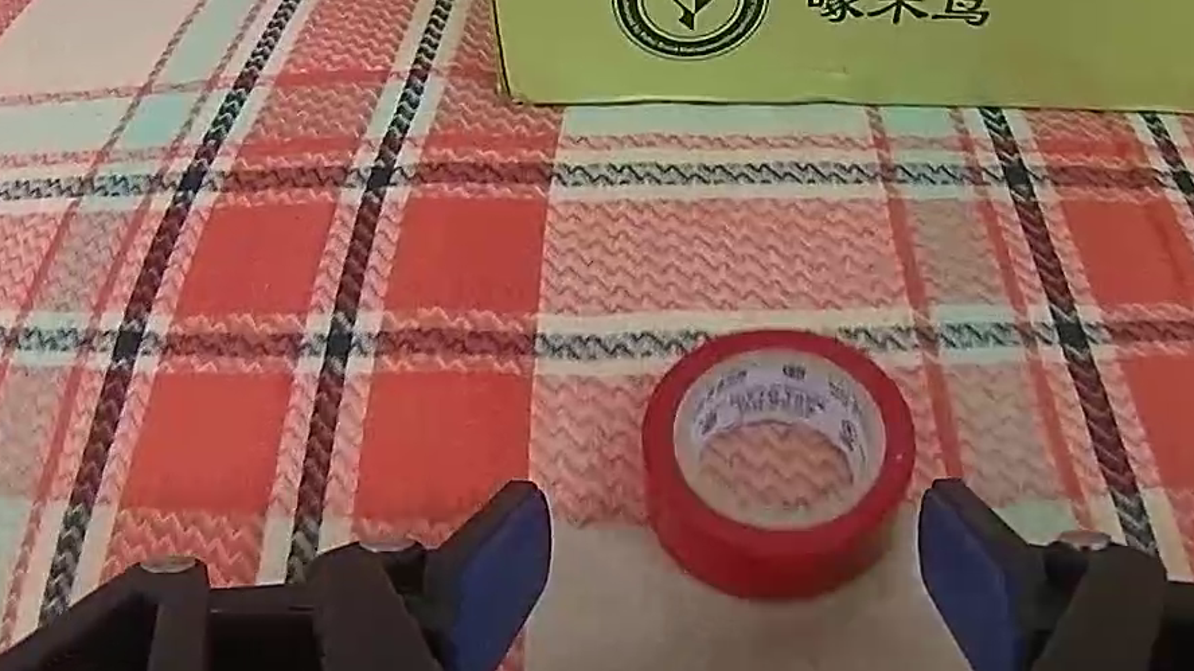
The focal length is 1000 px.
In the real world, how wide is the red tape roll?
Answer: 4.4 cm wide.
